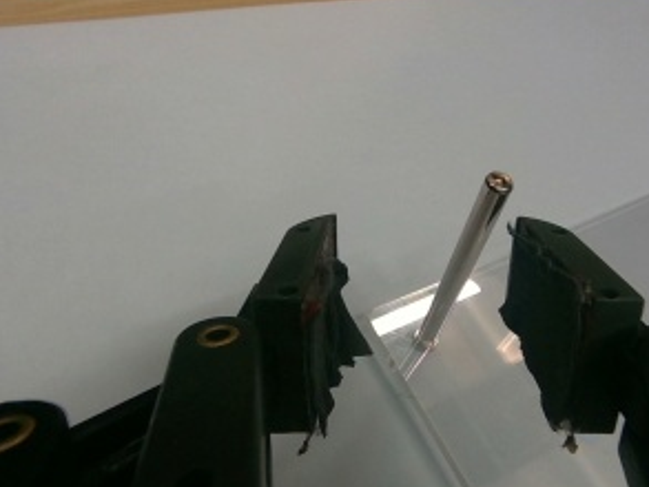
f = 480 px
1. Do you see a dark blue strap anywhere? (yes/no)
no
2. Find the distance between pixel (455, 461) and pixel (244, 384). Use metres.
0.089 m
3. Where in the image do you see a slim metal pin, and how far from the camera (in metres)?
(464, 260), 0.098 m
